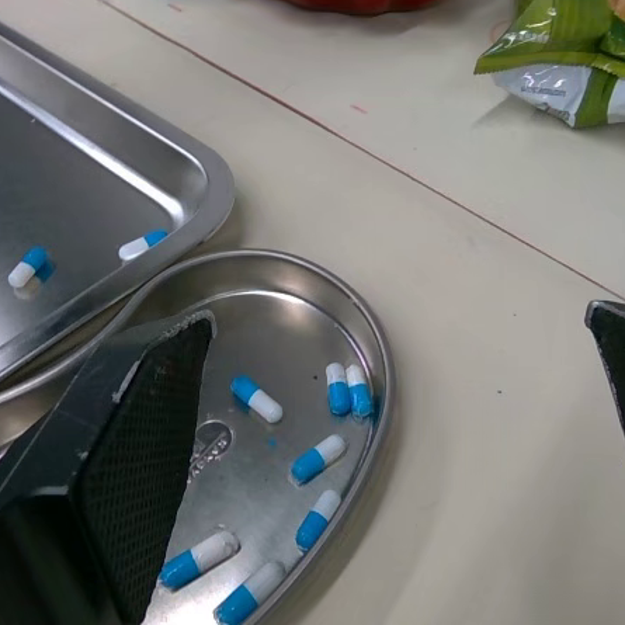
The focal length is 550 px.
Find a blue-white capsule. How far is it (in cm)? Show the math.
Position in the image: (323, 511)
Opposite edges: (299, 547), (336, 492)
Span in pixels = sqrt((336 - 299)^2 + (547 - 492)^2) = 66 px
Real span ≈ 2.0 cm
Distance = focal length * real span / span in pixels = 550 * 2.0 / 66 = 16.7 cm
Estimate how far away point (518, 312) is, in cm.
24.3
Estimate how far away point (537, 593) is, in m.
0.168
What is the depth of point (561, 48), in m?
0.305
